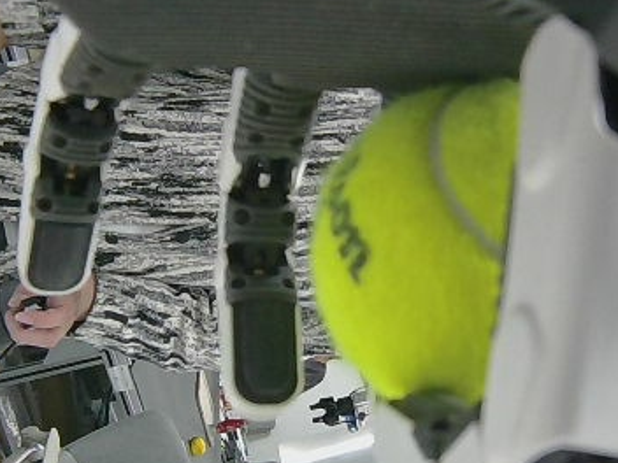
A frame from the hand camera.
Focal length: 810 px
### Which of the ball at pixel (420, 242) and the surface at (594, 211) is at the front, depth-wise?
surface at (594, 211)

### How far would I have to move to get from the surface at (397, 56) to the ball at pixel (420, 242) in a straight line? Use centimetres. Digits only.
2.3

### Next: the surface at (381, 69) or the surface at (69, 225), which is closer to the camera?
surface at (381, 69)

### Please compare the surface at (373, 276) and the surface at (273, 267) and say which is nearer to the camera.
surface at (373, 276)

